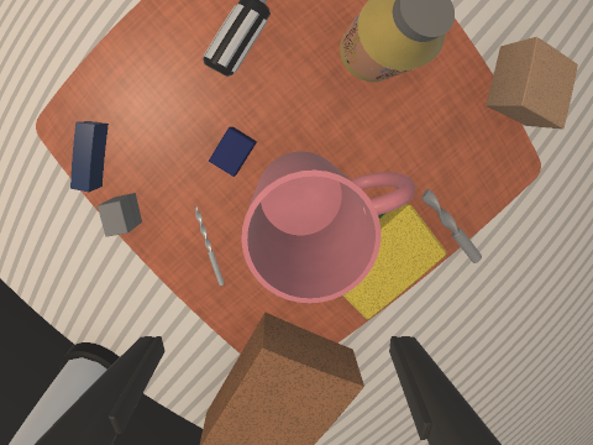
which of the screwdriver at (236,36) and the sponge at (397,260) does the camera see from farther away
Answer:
sponge
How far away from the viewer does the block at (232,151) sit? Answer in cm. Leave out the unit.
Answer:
25.6
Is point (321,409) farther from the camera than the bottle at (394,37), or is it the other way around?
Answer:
point (321,409)
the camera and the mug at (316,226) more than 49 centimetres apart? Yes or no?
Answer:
No
